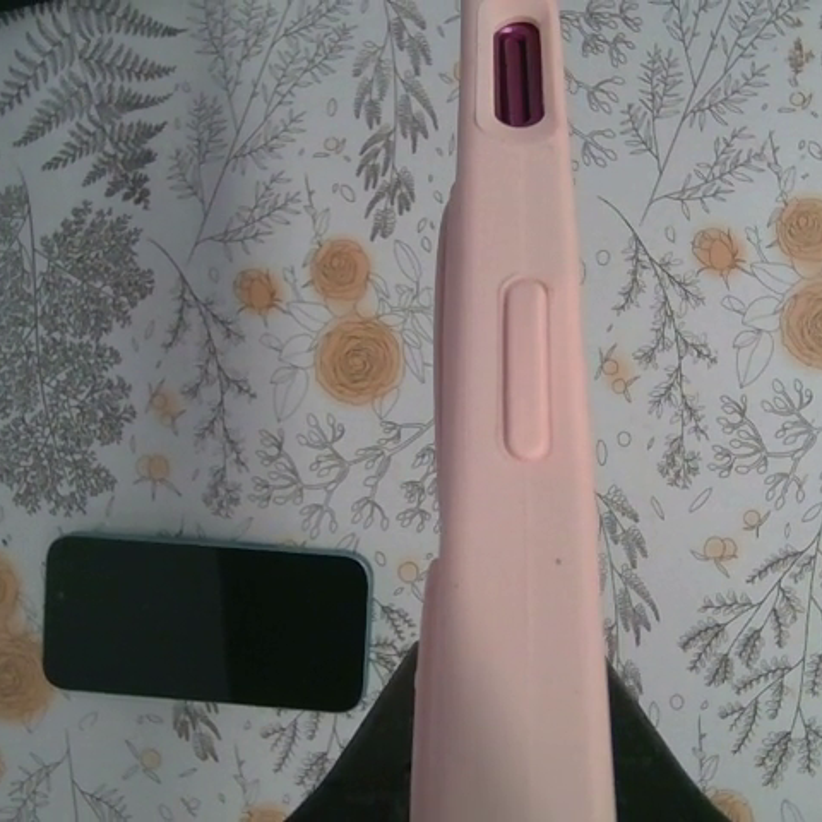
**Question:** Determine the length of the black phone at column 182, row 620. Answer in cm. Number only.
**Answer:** 14.6

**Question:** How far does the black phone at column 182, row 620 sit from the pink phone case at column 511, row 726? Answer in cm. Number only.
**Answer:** 31.5

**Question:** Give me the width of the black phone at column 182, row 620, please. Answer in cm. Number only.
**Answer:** 6.9

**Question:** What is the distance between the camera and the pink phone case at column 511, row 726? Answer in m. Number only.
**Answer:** 0.052

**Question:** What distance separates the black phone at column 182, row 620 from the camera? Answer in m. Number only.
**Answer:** 0.326

